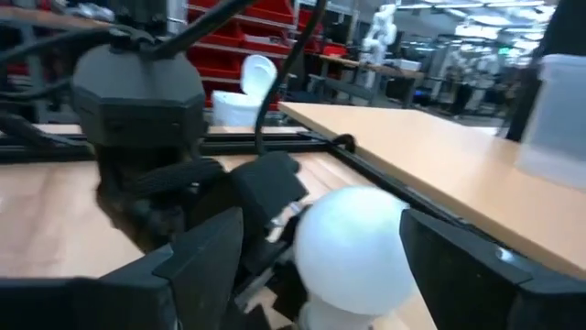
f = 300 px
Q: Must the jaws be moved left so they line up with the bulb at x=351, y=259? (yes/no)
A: no
